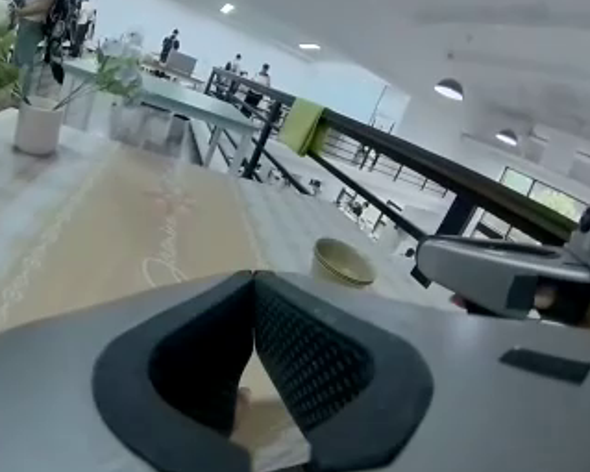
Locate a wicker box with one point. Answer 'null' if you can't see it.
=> null
What distance is the point at <300, 67> from the camera at? A rough figure will do. Use a full sentence.
=> Measured from the camera, the point at <300, 67> is 4.79 metres away.
The bowl closer than the point at <267, 200>? Answer 'null' if you can't see it.
=> Yep.
